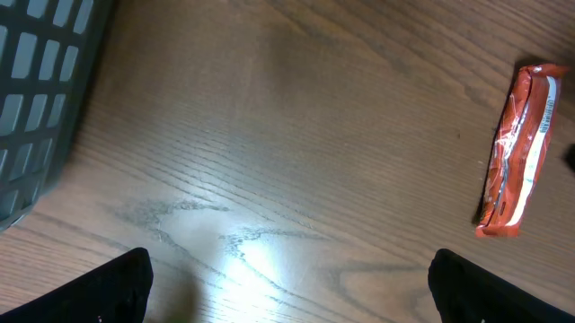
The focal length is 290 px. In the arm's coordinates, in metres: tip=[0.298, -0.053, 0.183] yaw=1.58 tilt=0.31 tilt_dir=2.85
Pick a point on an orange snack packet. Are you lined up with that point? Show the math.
Orange snack packet: pixel (524, 131)
Where the gripper would land: (269, 165)
Gap right in the picture ~ 0.249 m
Gap up in the picture ~ 0.036 m
Picture right, in the arm's axes = (cos(yaw), sin(yaw)) = (cos(1.58), sin(1.58)) = (-0.009, 1.000)
Picture up, in the arm's axes = (-sin(yaw), cos(yaw)) = (-1.000, -0.009)
Move = gap right * picture right + gap up * picture up = 0.249 * (-0.009, 1.000) + 0.036 * (-1.000, -0.009) = (-0.038, 0.249) m
New position = tip + move = (0.298, -0.053) + (-0.038, 0.249) = (0.260, 0.196) m
Distance to move = sqrt((-0.038)**2 + 0.249**2) = 0.252 m
Lined up (within 0.02 m)? 0.252 >= 0.02, so no
